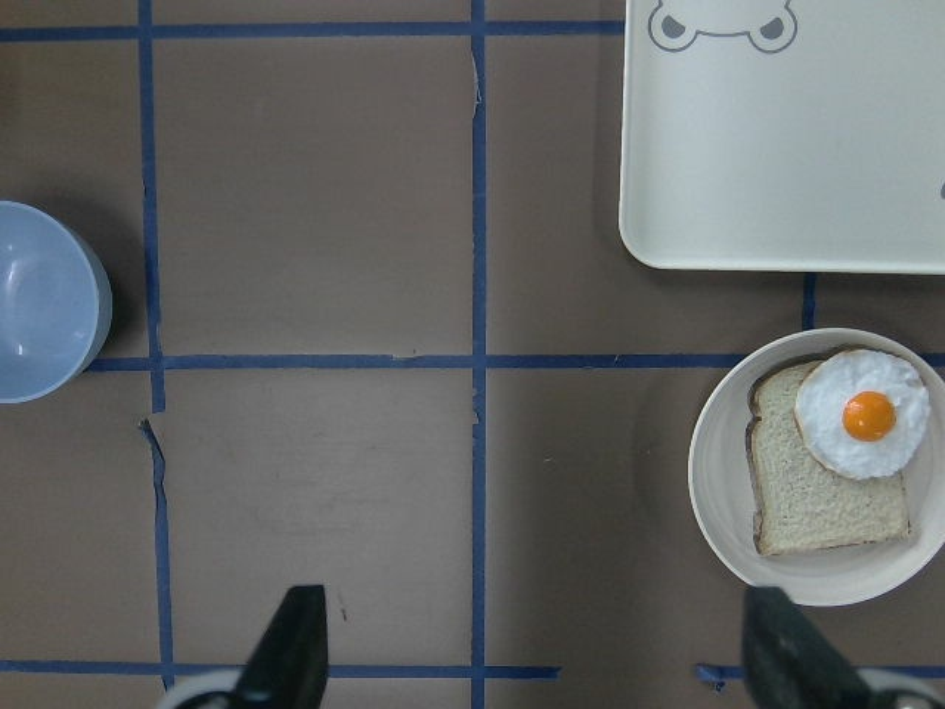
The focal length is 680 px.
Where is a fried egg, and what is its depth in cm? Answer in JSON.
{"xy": [861, 406], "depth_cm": 47.2}
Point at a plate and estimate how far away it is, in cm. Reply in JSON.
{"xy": [848, 575], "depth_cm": 49.6}
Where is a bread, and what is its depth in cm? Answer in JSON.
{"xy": [812, 508], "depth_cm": 48.8}
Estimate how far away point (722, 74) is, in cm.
48.5
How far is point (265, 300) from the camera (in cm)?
50.2
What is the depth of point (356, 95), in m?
0.491
